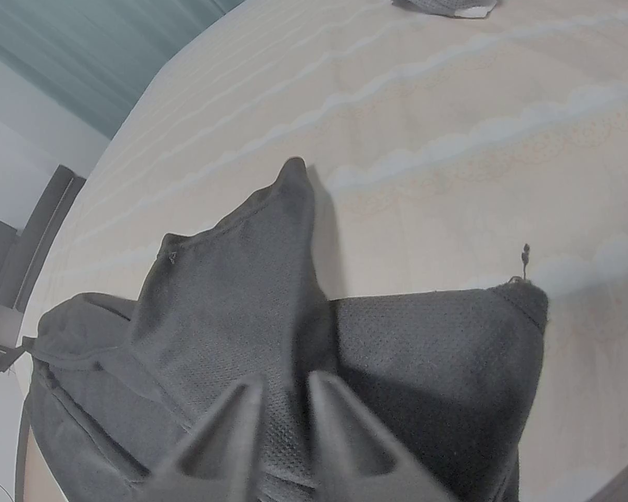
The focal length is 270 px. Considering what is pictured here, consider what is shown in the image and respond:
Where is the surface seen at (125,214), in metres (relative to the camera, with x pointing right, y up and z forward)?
(-0.273, 0.052, 0.333)

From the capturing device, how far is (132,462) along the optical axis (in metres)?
0.13

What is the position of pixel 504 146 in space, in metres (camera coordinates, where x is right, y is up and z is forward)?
(0.092, 0.048, 0.110)

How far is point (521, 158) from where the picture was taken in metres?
0.10

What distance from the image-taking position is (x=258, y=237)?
0.17 meters

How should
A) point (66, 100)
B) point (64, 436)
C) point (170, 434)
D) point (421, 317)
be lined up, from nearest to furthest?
1. point (421, 317)
2. point (170, 434)
3. point (64, 436)
4. point (66, 100)

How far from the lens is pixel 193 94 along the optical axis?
0.42m

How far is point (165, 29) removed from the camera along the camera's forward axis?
43.64 inches

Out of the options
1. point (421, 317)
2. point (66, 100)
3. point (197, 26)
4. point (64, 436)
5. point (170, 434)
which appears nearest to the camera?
point (421, 317)

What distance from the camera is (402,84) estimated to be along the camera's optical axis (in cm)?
15.7

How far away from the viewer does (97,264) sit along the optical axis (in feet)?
1.05

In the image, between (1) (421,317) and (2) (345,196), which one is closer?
(1) (421,317)

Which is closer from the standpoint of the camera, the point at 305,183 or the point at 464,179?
the point at 464,179

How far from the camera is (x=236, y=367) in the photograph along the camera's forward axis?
0.13 m

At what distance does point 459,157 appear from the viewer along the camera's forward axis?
0.393ft

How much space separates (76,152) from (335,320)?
104.49 inches

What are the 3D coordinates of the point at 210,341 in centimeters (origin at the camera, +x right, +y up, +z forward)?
(-6.0, -5.4, 14.9)

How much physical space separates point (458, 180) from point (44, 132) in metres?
2.65

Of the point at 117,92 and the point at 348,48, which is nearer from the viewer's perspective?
the point at 348,48

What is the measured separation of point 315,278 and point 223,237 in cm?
8.6

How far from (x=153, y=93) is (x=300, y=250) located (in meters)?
0.99

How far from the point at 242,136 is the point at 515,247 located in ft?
0.75

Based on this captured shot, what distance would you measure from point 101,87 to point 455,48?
2406 millimetres
